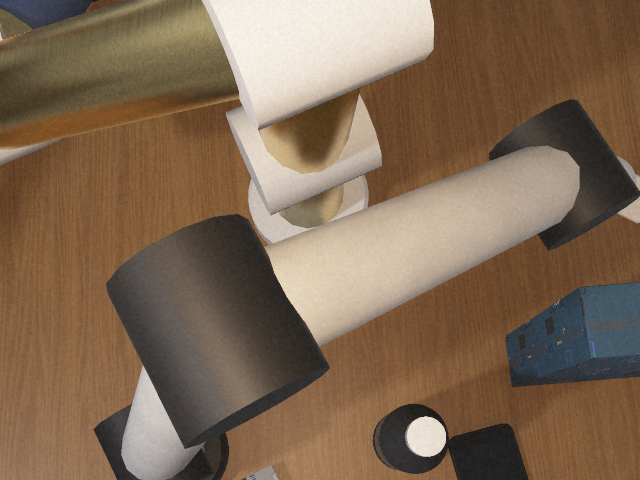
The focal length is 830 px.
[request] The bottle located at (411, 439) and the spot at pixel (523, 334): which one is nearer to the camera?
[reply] bottle located at (411, 439)
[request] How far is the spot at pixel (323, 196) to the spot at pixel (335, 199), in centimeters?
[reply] 4
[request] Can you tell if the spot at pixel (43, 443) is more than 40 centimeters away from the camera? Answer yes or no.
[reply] yes
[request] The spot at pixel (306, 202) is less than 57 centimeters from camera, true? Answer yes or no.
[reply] no
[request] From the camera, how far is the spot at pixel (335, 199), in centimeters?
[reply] 83
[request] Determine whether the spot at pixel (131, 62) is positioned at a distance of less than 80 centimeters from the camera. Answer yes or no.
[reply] yes
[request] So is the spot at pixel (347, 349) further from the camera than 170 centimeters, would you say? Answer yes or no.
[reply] no
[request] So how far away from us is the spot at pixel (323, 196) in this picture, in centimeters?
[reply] 79
